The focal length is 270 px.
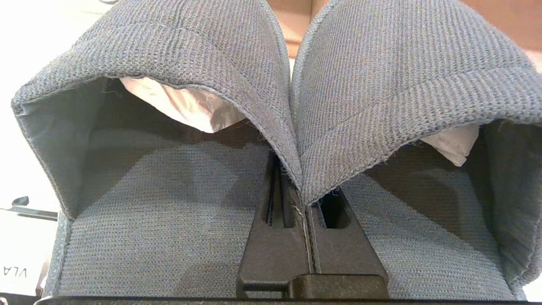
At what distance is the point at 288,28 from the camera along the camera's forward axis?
636 millimetres

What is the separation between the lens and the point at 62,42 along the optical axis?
2.204ft

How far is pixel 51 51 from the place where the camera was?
0.67 meters
